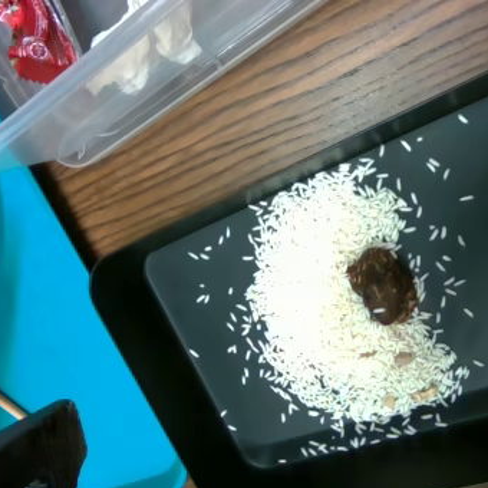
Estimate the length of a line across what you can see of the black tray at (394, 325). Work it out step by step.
Actual span ~ 19.5 cm
Edge pixels: (336, 147), (448, 487)
Span in the image = sqrt((448 - 336)**2 + (487 - 147)**2) = 358 px
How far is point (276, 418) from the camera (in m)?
0.301
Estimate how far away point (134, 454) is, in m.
0.341
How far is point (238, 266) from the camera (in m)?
0.276
